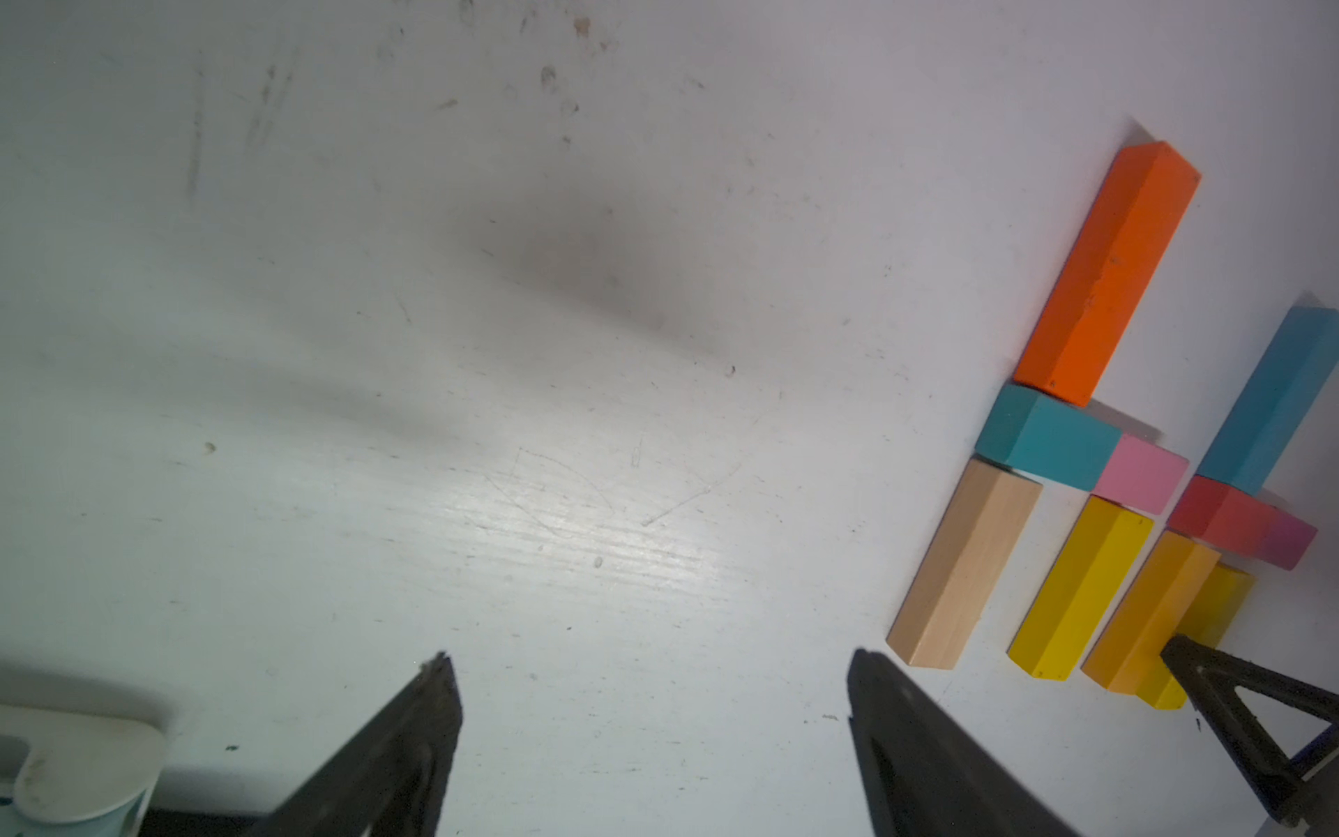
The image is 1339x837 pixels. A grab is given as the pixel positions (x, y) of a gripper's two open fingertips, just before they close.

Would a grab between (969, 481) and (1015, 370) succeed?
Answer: No

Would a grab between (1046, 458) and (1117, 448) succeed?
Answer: No

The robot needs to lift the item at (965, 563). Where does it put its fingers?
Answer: [[1059, 504], [1099, 397]]

